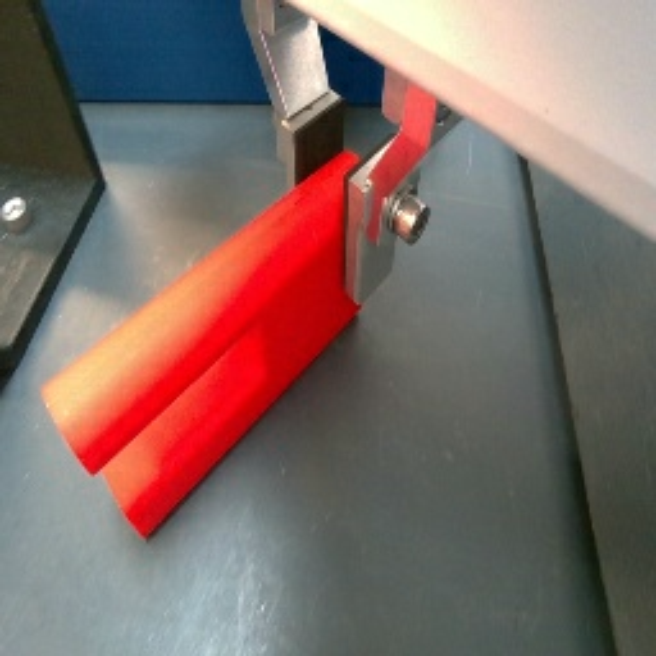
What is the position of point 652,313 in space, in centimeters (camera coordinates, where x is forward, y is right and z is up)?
(13.7, 11.4, 0.4)

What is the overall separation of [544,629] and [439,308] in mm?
92

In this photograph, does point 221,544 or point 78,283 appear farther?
point 78,283

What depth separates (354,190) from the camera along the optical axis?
0.412 ft

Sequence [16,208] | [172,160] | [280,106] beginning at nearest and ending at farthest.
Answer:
[280,106], [16,208], [172,160]

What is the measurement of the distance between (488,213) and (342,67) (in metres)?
0.099

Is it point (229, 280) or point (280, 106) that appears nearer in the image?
point (229, 280)

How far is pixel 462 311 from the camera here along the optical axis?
0.562ft

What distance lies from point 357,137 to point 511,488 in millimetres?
154

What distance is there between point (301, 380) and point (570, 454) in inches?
3.97

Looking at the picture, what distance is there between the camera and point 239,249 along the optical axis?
12.5 centimetres

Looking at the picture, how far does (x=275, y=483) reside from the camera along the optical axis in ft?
0.442

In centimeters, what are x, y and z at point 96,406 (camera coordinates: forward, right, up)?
(10.1, -5.7, -1.5)

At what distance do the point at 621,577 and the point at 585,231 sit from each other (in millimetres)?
102

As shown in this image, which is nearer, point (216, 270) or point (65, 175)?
point (216, 270)

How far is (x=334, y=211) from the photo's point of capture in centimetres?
13.7

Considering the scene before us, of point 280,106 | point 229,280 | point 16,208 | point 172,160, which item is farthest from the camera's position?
point 172,160

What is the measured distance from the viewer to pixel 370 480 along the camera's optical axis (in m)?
0.137

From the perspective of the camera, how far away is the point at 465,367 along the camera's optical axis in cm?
15.9

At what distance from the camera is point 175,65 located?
21.2cm

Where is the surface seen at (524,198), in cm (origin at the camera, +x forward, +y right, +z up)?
(20.6, 10.6, 5.0)

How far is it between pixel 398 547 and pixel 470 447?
0.129 feet

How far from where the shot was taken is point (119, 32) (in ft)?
0.655
